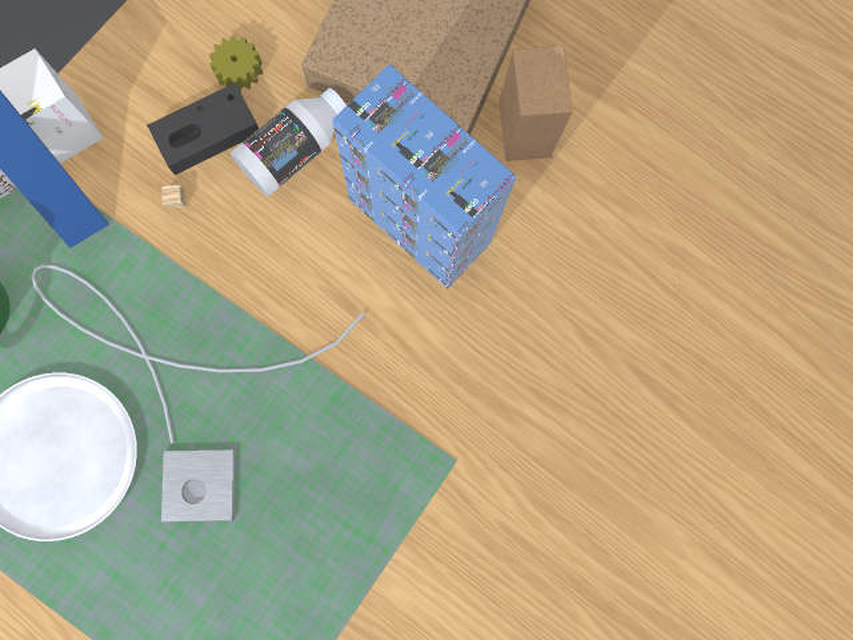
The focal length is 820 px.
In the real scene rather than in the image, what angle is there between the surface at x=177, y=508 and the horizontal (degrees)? ~0 deg
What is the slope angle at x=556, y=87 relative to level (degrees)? ~0 deg
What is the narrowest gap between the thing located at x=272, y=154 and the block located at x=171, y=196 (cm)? ~5.9 cm
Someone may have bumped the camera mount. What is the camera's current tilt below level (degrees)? ~80 deg
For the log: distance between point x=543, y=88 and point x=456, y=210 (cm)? ~18.8 cm
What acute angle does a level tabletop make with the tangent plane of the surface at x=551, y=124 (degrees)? ~90 deg
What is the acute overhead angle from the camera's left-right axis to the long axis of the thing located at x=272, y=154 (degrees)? ~43 deg
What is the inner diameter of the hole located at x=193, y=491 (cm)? ~2.3 cm
